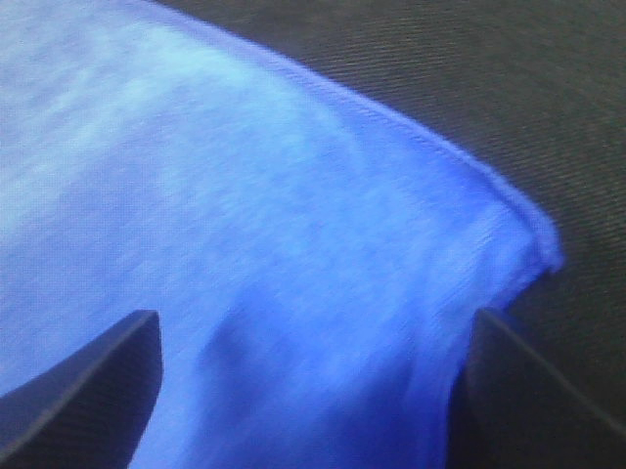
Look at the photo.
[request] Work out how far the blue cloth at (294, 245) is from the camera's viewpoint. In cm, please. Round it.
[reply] 15 cm.
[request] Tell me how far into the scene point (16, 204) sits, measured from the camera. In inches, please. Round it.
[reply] 6 in.
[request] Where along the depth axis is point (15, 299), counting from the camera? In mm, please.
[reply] 148 mm.
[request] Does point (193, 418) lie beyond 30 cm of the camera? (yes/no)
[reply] No.
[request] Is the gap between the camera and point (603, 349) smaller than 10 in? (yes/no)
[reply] Yes.
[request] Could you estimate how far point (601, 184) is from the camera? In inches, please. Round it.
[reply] 6 in.
